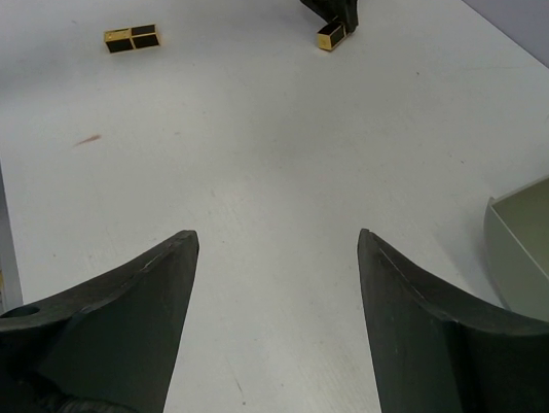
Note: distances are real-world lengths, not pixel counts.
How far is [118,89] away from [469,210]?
467 millimetres

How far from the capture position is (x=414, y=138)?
1.573 feet

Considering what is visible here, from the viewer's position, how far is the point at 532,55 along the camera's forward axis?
0.548 metres

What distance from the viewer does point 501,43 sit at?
22.14 inches

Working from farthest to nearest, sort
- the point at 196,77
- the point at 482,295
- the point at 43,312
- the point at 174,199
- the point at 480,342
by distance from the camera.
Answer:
the point at 196,77 → the point at 174,199 → the point at 482,295 → the point at 43,312 → the point at 480,342

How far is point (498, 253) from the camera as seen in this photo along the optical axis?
1.114 ft

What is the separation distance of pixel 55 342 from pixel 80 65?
0.607 m

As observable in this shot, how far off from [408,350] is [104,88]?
56.3 centimetres

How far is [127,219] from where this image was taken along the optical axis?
441 mm

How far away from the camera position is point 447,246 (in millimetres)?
405

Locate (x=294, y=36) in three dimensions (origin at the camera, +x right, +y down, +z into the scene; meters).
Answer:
(0.030, -0.251, 0.588)

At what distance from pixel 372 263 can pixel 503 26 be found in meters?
0.616

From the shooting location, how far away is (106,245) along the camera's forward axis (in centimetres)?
42.7

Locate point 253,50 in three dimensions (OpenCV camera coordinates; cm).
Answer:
(-3.0, -22.3, 57.5)

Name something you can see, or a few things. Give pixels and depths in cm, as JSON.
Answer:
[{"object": "open grey-green drawer", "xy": [515, 253], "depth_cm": 31.7}]

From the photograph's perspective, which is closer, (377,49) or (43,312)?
(43,312)

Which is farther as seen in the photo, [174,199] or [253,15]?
[253,15]

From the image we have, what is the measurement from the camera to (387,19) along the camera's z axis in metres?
0.601
